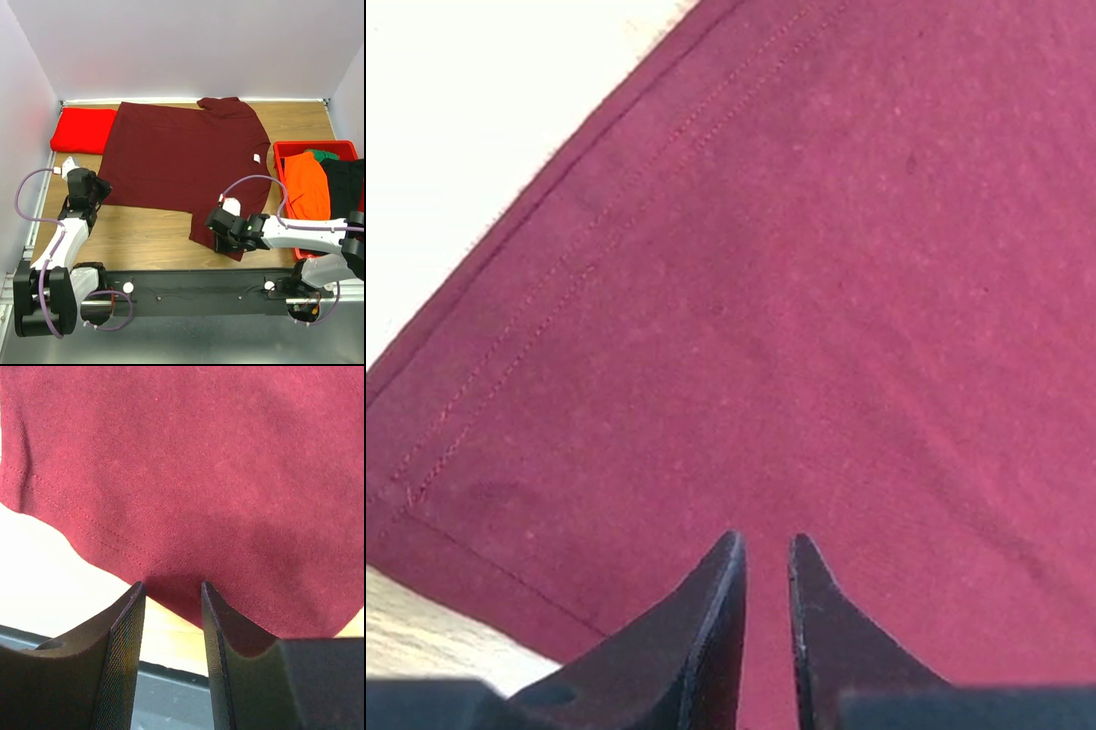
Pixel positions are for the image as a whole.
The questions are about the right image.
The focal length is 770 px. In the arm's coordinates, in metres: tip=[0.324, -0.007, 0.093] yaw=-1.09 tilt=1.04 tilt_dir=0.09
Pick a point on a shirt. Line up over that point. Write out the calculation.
Shirt: pixel (949, 327)
Where the gripper would land: (622, 532)
Offset right in the image ≈ 0.122 m
Offset up in the image ≈ 0.071 m
Image right, in the arm's axes = (cos(yaw), sin(yaw)) = (cos(-1.09), sin(-1.09)) = (0.462, -0.887)
Image up, in the arm's axes = (-sin(yaw), cos(yaw)) = (0.887, 0.462)
Move = offset right * image right + offset up * image up = 0.122 * (0.462, -0.887) + 0.071 * (0.887, 0.462) = (0.119, -0.075) m
New position = tip + move = (0.324, -0.007) + (0.119, -0.075) = (0.443, -0.082) m
Distance to move = sqrt(0.119^2 + (-0.075)^2) = 0.141 m
Already lined up (within 0.02 m)? 0.141 >= 0.02, so no
